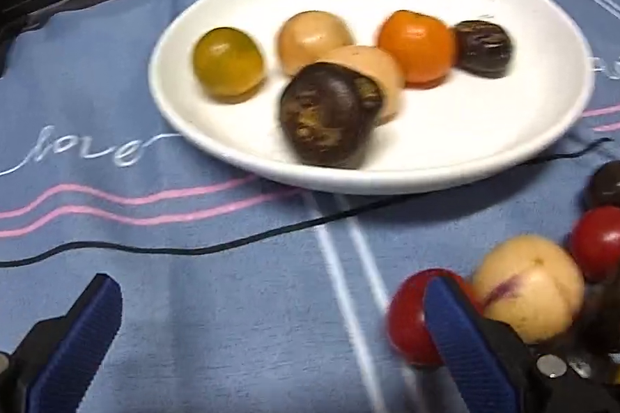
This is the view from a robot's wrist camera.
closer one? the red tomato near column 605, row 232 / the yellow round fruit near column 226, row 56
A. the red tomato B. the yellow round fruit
A
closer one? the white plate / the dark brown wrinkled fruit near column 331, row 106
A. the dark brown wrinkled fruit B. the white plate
A
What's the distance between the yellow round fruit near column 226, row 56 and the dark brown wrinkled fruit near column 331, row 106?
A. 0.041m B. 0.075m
B
